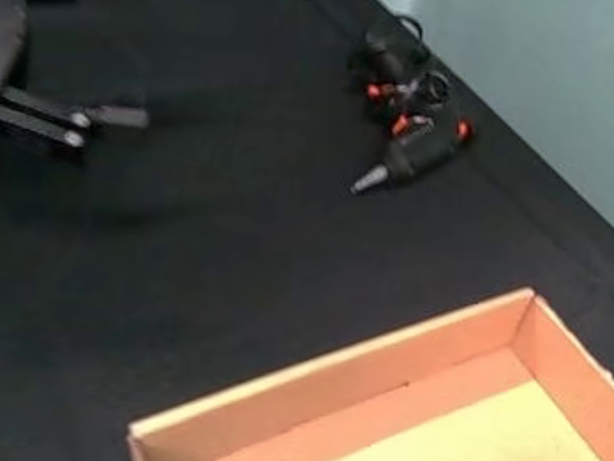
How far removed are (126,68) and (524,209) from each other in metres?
0.296

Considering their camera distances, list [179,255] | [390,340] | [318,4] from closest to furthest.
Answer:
1. [390,340]
2. [179,255]
3. [318,4]

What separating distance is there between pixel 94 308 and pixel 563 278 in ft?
0.872

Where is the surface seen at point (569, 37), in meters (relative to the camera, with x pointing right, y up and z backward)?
(0.309, 0.227, -0.811)

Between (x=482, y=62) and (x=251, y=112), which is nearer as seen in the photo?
(x=251, y=112)

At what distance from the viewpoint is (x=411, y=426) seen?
12.47 inches

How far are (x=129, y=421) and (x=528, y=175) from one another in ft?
1.037

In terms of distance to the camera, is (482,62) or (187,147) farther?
(482,62)

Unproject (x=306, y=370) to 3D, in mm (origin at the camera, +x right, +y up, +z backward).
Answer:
(0, -58, -289)

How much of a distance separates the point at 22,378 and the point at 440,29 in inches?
34.40

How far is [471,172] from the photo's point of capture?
47.6cm

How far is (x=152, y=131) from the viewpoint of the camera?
0.462 m

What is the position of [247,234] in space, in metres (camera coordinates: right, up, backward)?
(-0.033, -0.002, -0.402)

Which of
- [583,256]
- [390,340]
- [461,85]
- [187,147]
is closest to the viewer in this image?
[390,340]

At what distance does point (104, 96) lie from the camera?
483 mm

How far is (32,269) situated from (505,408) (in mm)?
248

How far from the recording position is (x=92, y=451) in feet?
0.960

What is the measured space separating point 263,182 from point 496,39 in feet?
1.994

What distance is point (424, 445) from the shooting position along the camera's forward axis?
0.310m

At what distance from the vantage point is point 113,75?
1.654 feet

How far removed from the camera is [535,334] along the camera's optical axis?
0.341m

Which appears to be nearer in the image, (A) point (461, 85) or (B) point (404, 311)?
(B) point (404, 311)

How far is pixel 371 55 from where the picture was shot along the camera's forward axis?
1.628 feet
